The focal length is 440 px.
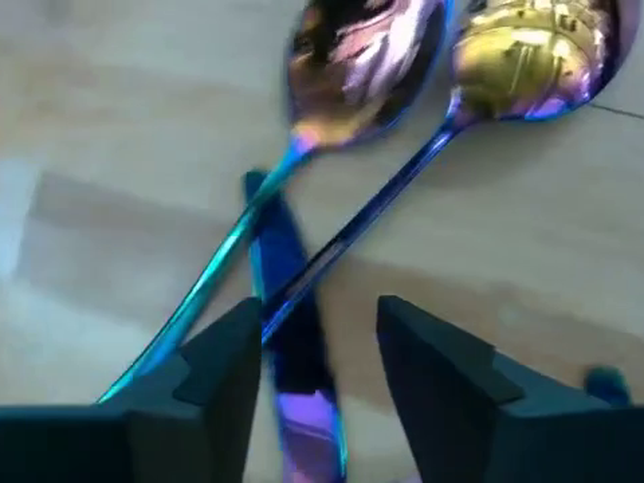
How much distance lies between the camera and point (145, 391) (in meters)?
0.059

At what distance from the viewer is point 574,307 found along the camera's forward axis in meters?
0.133

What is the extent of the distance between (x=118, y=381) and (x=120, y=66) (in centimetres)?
11.0

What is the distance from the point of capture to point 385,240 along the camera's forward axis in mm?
138

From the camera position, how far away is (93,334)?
0.146 meters

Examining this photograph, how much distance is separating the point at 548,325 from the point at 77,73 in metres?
0.177

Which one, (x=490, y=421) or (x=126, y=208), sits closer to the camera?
(x=490, y=421)

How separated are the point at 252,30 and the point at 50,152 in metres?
0.084

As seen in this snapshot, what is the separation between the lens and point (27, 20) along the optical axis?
5.95 inches

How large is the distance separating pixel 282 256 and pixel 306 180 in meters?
0.026

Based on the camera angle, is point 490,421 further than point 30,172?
No

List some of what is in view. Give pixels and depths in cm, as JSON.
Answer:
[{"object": "blue handle", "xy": [290, 302], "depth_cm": 13.8}]

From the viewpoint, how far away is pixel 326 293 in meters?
0.139

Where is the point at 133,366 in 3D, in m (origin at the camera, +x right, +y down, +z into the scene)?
(-0.065, 0.043, 0.144)

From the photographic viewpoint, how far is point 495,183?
5.34 inches

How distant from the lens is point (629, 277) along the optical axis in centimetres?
13.2

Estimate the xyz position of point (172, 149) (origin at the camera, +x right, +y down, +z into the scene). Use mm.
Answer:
(-51, -31, 145)

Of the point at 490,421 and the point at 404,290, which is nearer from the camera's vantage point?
the point at 490,421
